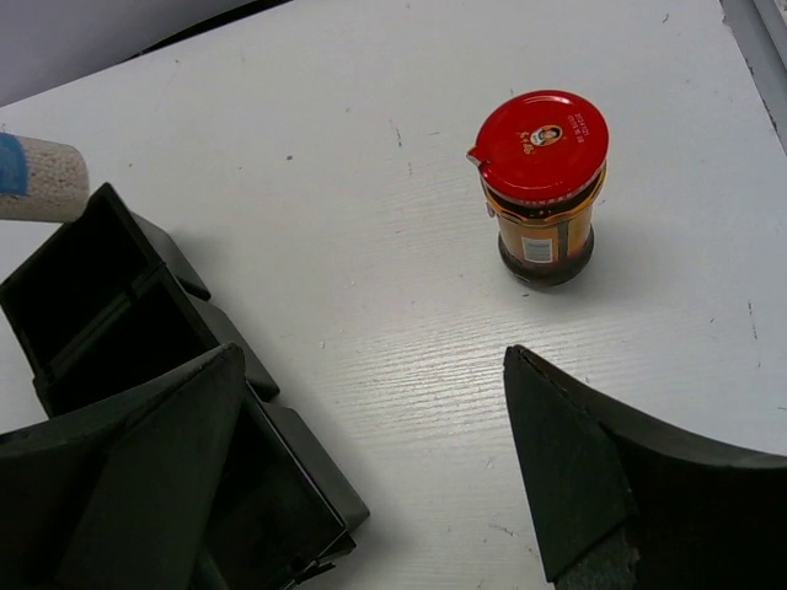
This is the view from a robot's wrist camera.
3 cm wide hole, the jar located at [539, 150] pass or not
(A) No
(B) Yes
A
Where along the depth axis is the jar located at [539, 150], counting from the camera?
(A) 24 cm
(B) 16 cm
A
